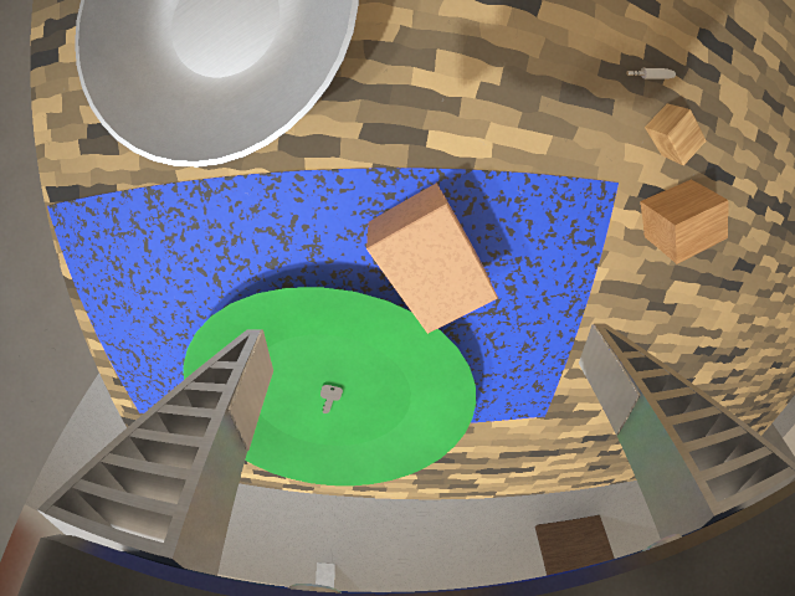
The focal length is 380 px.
Operator question: is the block at (685,220) on the right of the gripper?
Answer:
Yes
Say how far the tool tip is from the box at (430,260).
Answer:
The fingertips are 133 mm from the box at (430,260).
you're the gripper. is the plug less than 140 mm from your fingertips?
Answer:
No
Sideways distance, fingertips to the plate at (375,370)?
Answer:
23 mm left, approximately.
